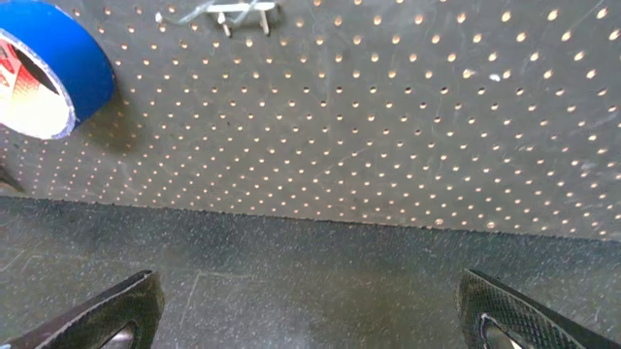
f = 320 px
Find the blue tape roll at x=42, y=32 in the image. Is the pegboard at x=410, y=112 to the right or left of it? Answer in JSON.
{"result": "right"}
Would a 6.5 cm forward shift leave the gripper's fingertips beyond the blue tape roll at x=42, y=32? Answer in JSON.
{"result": false}
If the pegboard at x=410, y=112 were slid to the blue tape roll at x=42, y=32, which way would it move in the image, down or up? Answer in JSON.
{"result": "up"}
